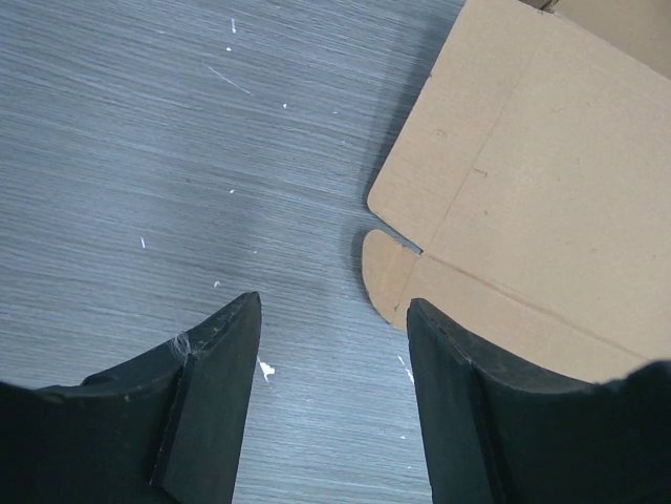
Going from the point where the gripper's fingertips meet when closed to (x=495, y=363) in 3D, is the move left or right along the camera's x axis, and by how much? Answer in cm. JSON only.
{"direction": "right", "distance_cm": 3.5}

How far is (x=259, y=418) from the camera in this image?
0.29 meters

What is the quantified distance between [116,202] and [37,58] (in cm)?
10.8

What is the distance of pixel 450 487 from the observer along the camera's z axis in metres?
0.10

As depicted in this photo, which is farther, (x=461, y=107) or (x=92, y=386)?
(x=461, y=107)

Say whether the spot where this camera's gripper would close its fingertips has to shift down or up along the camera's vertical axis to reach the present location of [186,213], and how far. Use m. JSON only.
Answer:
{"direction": "up", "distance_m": 0.045}

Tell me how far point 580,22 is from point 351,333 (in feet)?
1.03

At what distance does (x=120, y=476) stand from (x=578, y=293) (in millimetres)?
349

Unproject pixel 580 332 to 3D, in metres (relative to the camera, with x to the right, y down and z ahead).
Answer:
(0.195, 0.063, 0.326)

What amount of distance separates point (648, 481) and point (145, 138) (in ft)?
1.01

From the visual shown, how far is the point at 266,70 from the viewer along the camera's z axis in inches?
11.59

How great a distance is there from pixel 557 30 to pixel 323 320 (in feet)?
0.88

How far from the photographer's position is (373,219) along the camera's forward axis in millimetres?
304

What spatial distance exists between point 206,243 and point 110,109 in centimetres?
11.1

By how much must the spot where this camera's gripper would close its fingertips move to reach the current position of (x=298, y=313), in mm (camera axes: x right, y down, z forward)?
(-25, 25, 143)

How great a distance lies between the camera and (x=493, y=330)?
31.3 centimetres

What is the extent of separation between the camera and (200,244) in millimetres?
284

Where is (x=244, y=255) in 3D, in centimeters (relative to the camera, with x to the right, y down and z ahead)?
(-6.4, 0.1, 28.8)

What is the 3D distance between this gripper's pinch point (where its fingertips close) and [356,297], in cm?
15.2

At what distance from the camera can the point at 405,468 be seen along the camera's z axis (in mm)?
301

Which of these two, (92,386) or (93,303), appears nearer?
(92,386)

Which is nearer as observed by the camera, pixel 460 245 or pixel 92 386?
pixel 92 386

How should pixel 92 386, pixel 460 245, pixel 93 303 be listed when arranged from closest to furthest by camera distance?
pixel 92 386
pixel 93 303
pixel 460 245

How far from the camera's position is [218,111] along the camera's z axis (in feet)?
0.95

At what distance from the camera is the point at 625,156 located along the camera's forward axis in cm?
31.2

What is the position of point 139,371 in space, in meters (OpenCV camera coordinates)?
(-0.038, 0.023, 0.080)

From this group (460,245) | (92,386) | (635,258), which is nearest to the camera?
(92,386)
